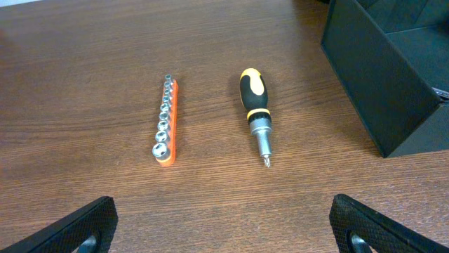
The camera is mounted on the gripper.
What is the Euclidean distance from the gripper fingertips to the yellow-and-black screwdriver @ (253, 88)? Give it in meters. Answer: Approximately 0.172 m.
